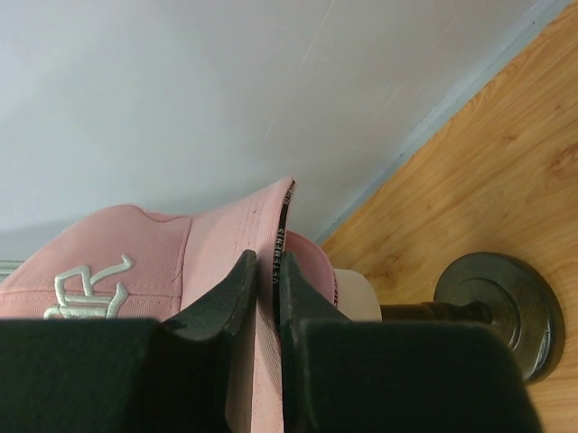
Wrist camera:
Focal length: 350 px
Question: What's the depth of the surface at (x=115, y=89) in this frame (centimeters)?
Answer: Along the camera's viewing axis, the surface at (x=115, y=89) is 44.2cm out.

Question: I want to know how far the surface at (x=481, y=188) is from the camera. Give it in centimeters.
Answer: From the lens, the surface at (x=481, y=188) is about 45.5cm away.

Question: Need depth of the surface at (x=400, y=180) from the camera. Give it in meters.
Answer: The surface at (x=400, y=180) is at a depth of 0.602m.

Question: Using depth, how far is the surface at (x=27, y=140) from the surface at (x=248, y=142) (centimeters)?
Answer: The real-world distance between the surface at (x=27, y=140) and the surface at (x=248, y=142) is approximately 31.6cm.

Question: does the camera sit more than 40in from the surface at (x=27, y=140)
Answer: No

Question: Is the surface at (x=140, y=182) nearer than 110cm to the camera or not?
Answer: Yes

